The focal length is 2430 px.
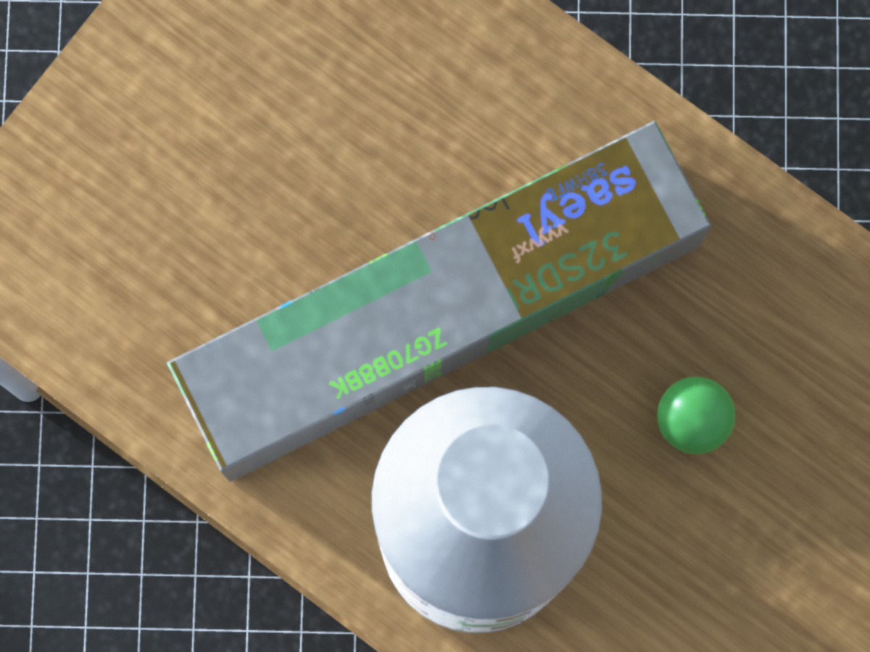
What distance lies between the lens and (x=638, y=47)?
1217mm

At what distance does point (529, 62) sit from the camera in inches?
35.08

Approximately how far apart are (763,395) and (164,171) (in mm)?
231

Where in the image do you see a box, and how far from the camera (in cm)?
(440,301), 83.6 cm

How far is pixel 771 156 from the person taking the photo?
1.208 m

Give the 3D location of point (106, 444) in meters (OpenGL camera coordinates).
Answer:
(-0.158, -0.057, -1.169)

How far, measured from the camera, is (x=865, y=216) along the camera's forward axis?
1203mm

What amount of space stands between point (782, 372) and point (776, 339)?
0.040 feet

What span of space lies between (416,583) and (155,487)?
0.490 meters

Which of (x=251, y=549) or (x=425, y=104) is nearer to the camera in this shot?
(x=425, y=104)

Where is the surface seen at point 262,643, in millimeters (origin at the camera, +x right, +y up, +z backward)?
(-83, -153, -1170)

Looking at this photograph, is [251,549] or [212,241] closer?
[212,241]

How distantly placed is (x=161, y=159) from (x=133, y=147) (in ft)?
0.036

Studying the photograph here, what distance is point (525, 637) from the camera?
85.8cm

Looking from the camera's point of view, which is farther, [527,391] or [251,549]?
[251,549]

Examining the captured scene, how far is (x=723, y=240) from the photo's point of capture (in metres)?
0.881

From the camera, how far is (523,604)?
0.709m

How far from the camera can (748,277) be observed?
878 millimetres
